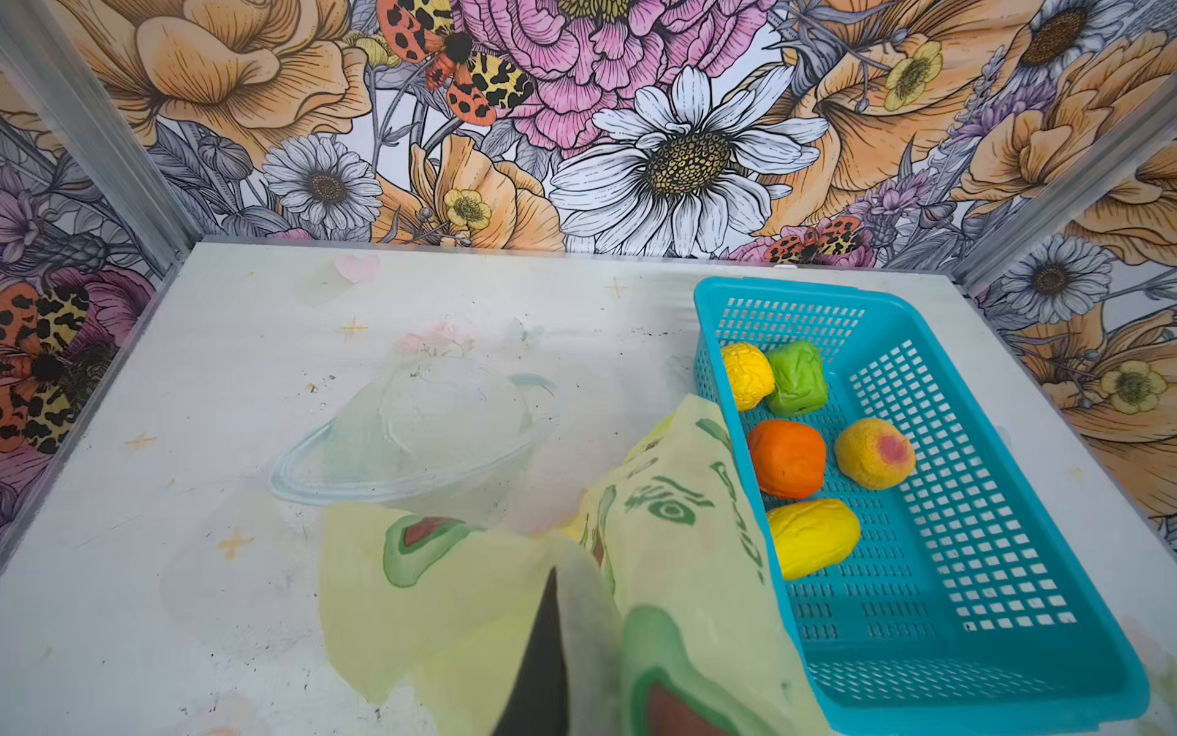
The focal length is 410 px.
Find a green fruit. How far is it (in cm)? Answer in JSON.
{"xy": [799, 394], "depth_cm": 44.4}
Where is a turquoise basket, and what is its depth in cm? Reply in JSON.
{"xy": [958, 632], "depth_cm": 37.1}
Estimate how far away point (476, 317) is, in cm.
50.4
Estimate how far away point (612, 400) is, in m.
0.465
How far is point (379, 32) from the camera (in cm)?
39.5
